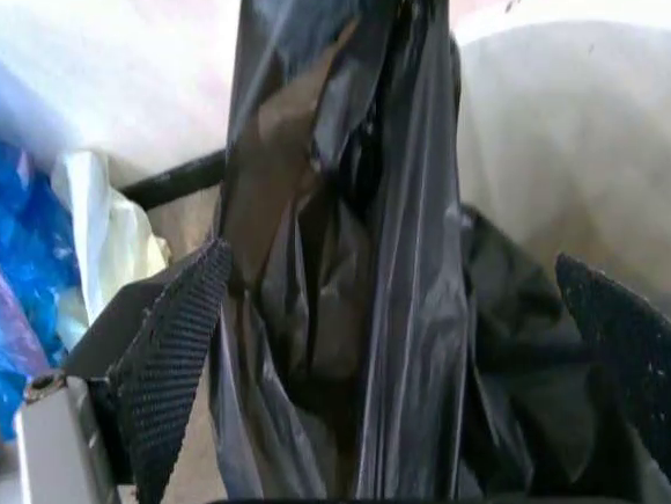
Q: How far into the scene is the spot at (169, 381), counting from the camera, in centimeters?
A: 8.6
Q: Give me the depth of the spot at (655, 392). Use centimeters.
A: 8.0
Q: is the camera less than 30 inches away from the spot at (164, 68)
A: yes
